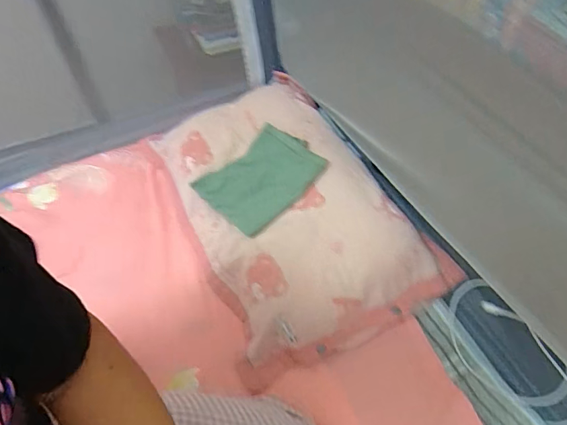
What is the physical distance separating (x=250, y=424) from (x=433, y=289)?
33.7cm

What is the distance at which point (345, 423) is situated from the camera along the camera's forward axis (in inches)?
21.70

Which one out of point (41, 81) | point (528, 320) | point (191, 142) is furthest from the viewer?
point (41, 81)

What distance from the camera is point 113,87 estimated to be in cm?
159.6

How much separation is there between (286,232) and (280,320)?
14.2 centimetres

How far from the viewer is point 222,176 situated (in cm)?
69.9

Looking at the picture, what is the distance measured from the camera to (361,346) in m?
0.592

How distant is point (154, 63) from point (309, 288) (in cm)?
117.2

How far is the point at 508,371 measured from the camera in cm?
56.5

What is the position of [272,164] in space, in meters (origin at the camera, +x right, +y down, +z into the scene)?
(-0.019, -0.085, 0.708)

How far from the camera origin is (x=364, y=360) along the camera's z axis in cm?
58.4

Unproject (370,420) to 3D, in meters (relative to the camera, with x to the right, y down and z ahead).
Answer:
(0.120, 0.287, 0.548)

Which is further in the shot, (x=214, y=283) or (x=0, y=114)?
(x=0, y=114)

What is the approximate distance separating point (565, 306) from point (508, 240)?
109mm

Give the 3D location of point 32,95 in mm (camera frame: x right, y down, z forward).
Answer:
(-772, -361, 1249)

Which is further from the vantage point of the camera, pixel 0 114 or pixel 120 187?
pixel 0 114

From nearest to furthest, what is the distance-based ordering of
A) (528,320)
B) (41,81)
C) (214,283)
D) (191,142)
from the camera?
(528,320)
(214,283)
(191,142)
(41,81)

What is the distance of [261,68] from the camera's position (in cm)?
87.0

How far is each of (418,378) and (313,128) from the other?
1.499ft

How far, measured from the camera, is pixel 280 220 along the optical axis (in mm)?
669

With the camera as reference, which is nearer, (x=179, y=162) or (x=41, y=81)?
(x=179, y=162)

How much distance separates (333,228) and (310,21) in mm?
669

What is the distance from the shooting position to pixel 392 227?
0.617 m
